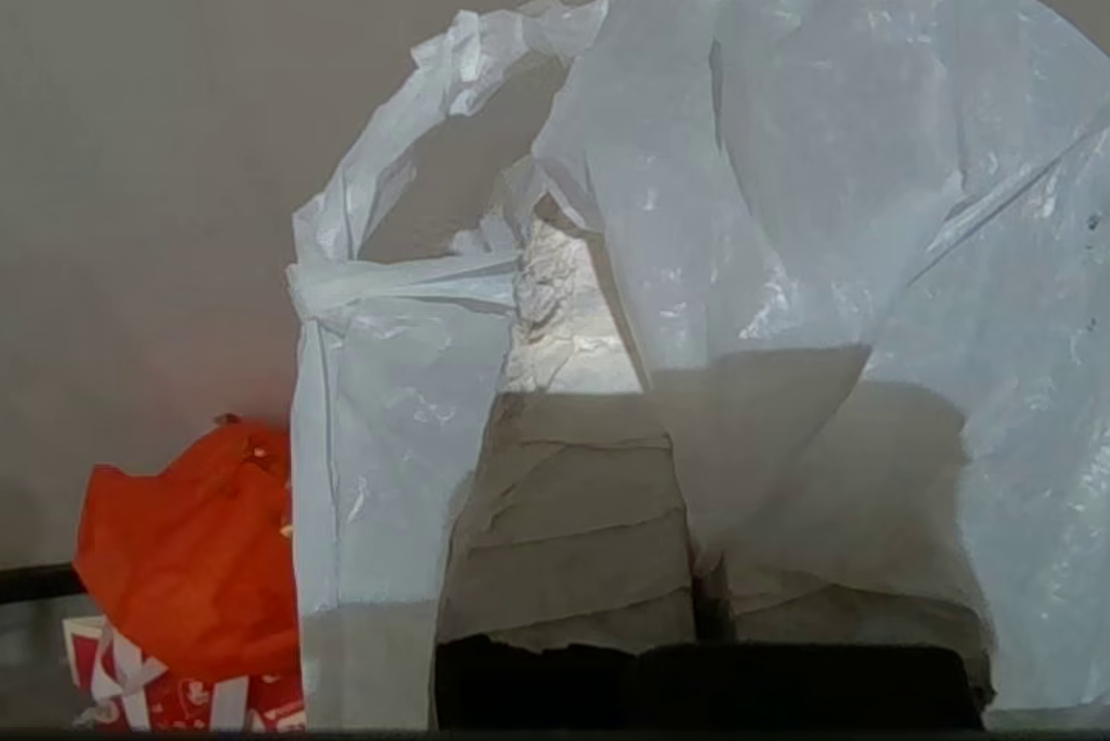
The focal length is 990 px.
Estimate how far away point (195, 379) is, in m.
0.832
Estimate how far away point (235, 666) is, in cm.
71.8
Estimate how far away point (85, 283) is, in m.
0.746
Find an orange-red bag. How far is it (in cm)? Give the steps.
Location: (183, 530)
Edges: (178, 457), (189, 676)
Apparent span = √((189 - 178)² + (676 - 457)²) = 219 px
Actual span ≈ 16.4 cm
Distance from the camera = focal length · actual span / apparent span = 990 · 16.4 / 219 = 74.1 cm
